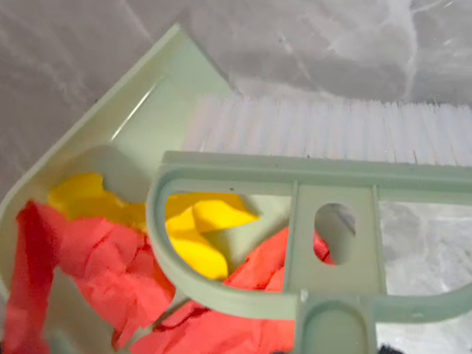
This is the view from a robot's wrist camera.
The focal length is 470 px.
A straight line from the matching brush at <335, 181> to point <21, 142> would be 180 mm long.
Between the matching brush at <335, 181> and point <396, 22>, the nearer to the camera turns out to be the matching brush at <335, 181>.
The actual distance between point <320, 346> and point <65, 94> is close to 188 mm.
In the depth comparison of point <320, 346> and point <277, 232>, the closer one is point <320, 346>.
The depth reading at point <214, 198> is 201 mm.
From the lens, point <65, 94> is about 236 mm away.
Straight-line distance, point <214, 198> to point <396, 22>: 100 mm.
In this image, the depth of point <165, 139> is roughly 218 mm.
